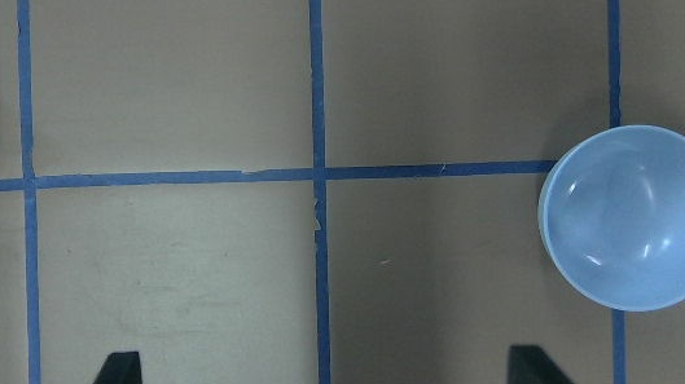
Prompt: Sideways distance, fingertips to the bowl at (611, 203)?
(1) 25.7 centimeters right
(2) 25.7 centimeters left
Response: (1) 25.7 centimeters right

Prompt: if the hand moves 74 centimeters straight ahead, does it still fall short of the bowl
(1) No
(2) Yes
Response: (1) No

